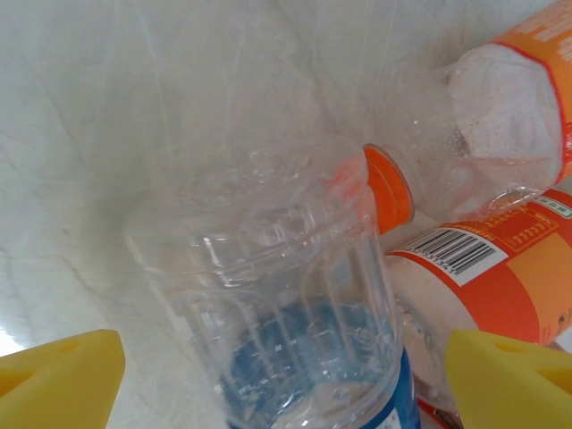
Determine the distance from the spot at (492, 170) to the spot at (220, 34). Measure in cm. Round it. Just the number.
10
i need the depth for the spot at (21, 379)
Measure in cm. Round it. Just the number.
7
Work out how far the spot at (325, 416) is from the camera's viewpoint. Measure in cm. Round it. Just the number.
10
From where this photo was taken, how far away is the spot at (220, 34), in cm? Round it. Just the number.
11
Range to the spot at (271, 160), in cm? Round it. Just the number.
13
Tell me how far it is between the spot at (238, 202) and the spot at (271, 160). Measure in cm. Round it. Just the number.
2
